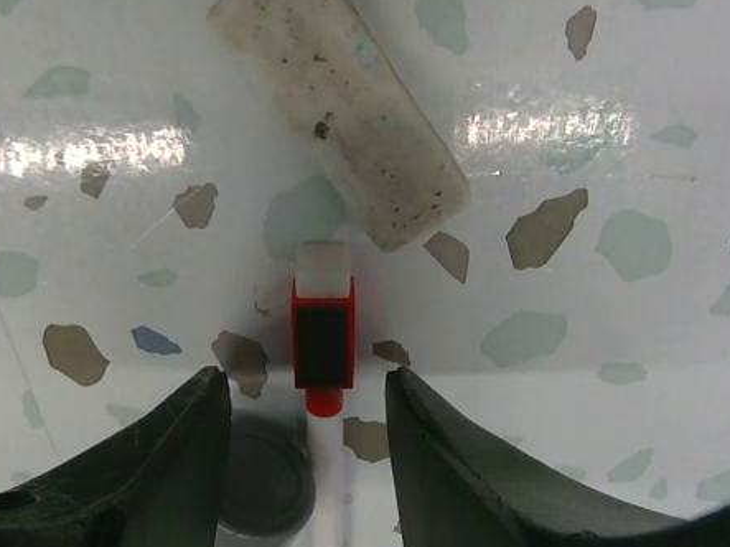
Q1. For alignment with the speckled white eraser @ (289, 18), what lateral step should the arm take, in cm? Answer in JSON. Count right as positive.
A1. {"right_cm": -0.2}

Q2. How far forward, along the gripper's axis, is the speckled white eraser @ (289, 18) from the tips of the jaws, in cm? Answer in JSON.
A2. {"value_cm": 1.9}

